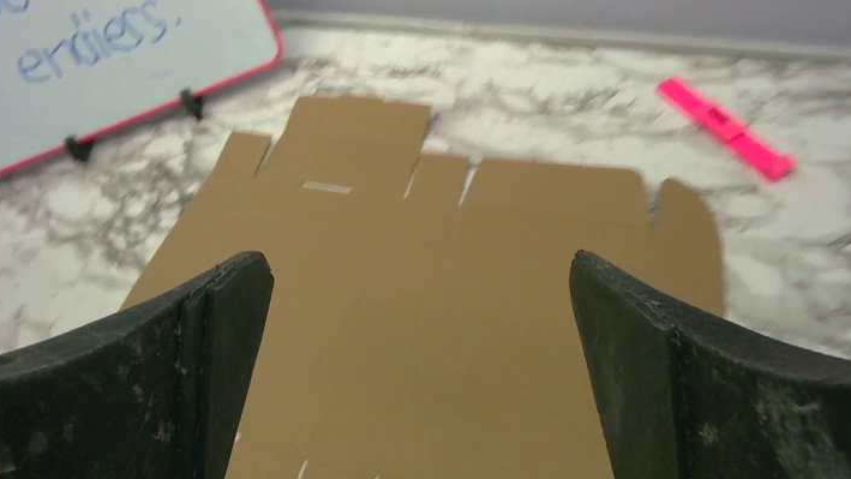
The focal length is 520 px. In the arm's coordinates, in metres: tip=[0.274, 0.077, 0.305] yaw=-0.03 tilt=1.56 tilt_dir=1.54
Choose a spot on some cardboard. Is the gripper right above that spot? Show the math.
Cardboard: pixel (420, 384)
Spot straight below the gripper: (494, 475)
Error right in the picture ≈ -0.055 m
Error up in the picture ≈ 0.068 m
Picture right, in the arm's axes = (cos(yaw), sin(yaw)) = (cos(-0.03), sin(-0.03)) = (1.000, -0.030)
Picture up, in the arm's axes = (-sin(yaw), cos(yaw)) = (0.030, 1.000)
Move = error right × picture right + error up × picture up = -0.055 × (1.000, -0.030) + 0.068 × (0.030, 1.000) = (-0.053, 0.070) m
Target = tip + move = (0.274, 0.077) + (-0.053, 0.070) = (0.221, 0.147) m
Distance to move = √((-0.053)² + 0.070²) = 0.088 m
Lined up (within 0.02 m)? 0.088 ≥ 0.02, so no
